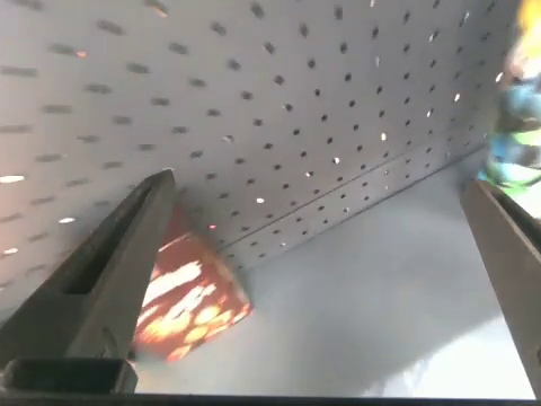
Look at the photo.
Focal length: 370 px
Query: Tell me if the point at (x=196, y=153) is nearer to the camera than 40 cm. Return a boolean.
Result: True
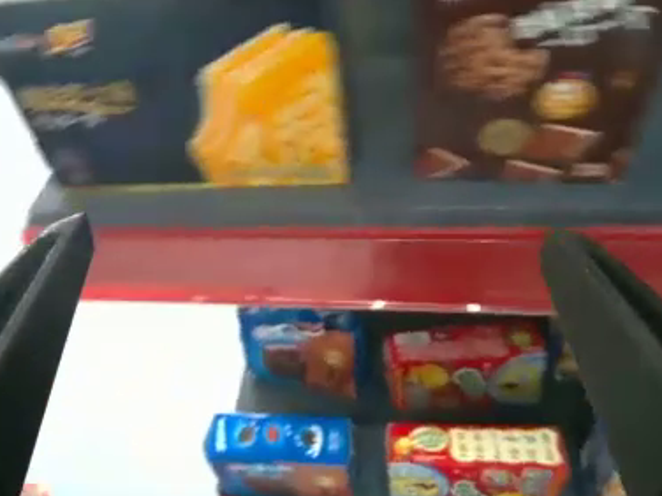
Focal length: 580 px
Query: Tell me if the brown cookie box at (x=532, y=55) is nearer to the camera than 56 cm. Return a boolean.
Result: True
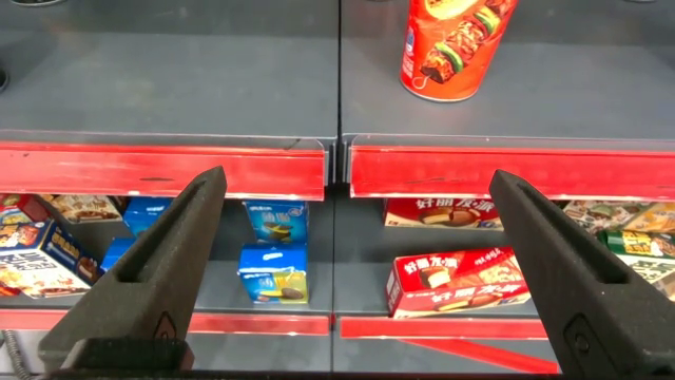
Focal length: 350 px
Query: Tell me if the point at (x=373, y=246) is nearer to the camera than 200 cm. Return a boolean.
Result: True
